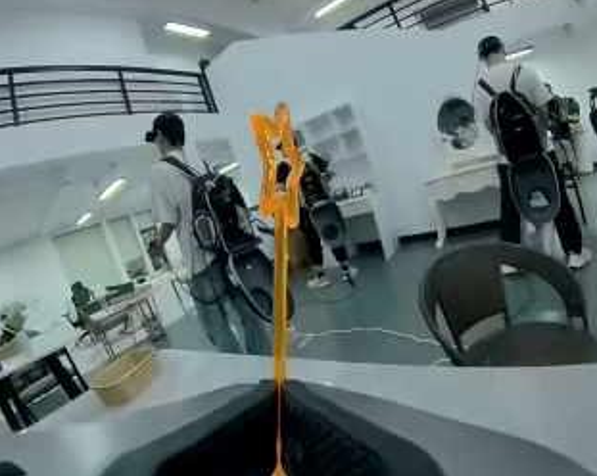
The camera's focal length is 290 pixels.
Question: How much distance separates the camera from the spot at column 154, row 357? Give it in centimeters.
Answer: 61.9

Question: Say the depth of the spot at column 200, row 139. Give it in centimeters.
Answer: 404.0

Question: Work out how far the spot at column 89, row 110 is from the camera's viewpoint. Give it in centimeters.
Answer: 297.3

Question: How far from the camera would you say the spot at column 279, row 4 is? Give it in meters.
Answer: 4.948

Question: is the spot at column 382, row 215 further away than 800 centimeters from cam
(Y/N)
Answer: N

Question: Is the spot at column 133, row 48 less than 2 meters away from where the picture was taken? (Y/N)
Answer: N

